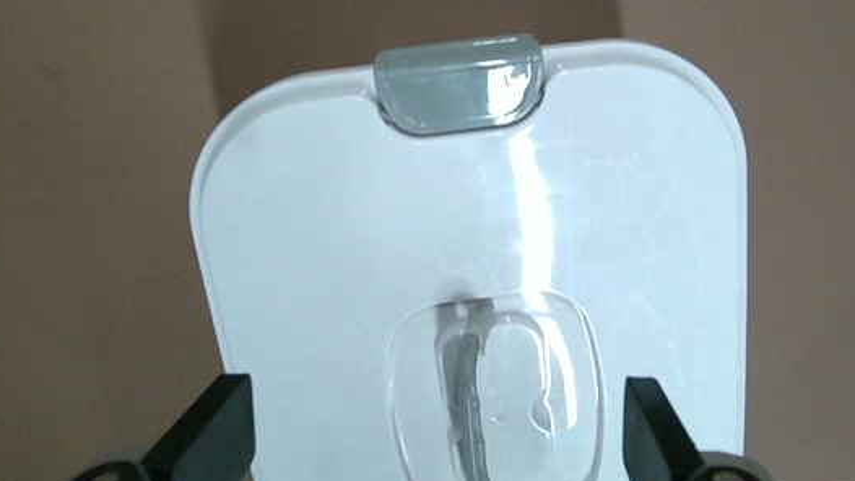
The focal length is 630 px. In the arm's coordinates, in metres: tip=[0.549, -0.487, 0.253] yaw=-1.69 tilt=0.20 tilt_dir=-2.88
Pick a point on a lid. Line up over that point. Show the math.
Lid: at (438, 304)
Spot straight below the gripper: (434, 253)
Gap right in the image ≈ 0.000 m
Gap up in the image ≈ -0.024 m
Image right, in the arm's axes = (cos(yaw), sin(yaw)) = (cos(-1.69), sin(-1.69)) = (-0.119, -0.993)
Image up, in the arm's axes = (-sin(yaw), cos(yaw)) = (0.993, -0.119)
Move = gap right * image right + gap up * image up = 0.000 * (-0.119, -0.993) + (-0.024) * (0.993, -0.119) = (-0.024, 0.003) m
Target = tip + move = (0.549, -0.487) + (-0.024, 0.003) = (0.525, -0.484) m
Distance to move = sqrt((-0.024)^2 + 0.003^2) = 0.024 m
Lined up before moving (within 0.02 m)? 0.024 >= 0.02, so no
